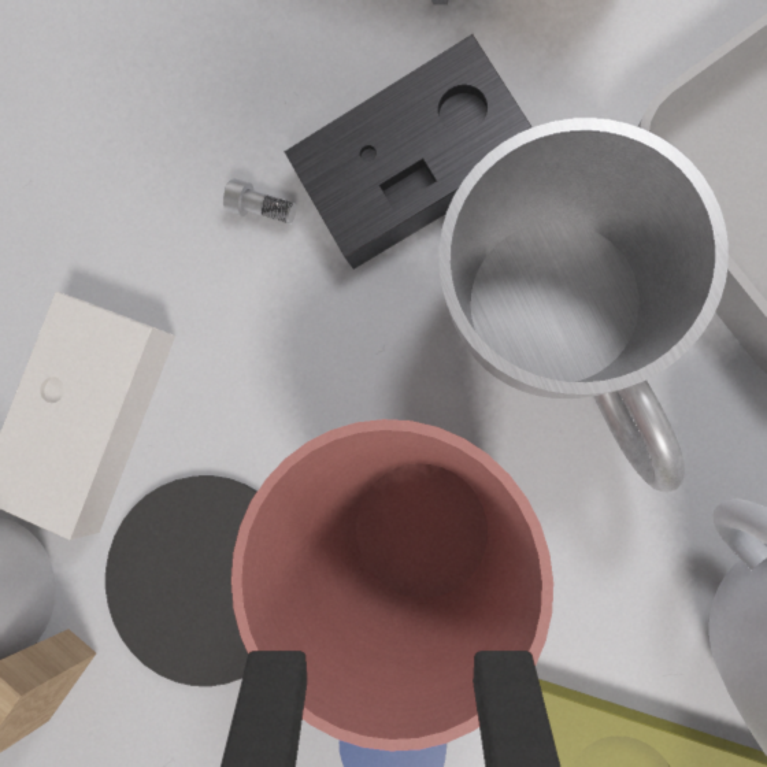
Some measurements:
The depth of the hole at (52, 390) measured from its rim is 0.3 cm.
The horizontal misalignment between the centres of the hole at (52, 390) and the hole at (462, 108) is 21.7 cm.
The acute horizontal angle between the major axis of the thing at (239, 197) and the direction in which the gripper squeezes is 19 degrees.
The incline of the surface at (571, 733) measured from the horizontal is 0 degrees.
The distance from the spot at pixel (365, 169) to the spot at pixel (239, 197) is 5.9 cm.
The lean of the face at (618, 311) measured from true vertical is 90 degrees.
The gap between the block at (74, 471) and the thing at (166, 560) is 0.9 cm.
